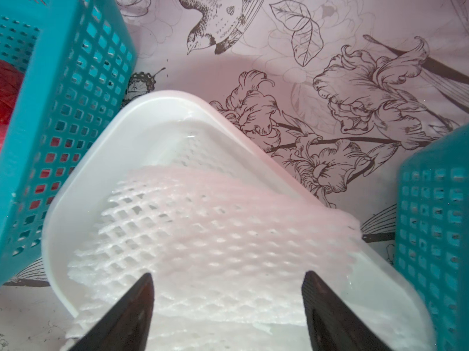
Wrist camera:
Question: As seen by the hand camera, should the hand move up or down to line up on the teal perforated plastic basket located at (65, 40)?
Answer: up

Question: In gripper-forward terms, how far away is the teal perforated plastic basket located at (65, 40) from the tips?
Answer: 2.1 inches

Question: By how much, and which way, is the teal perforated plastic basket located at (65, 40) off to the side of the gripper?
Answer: 3.2 inches left

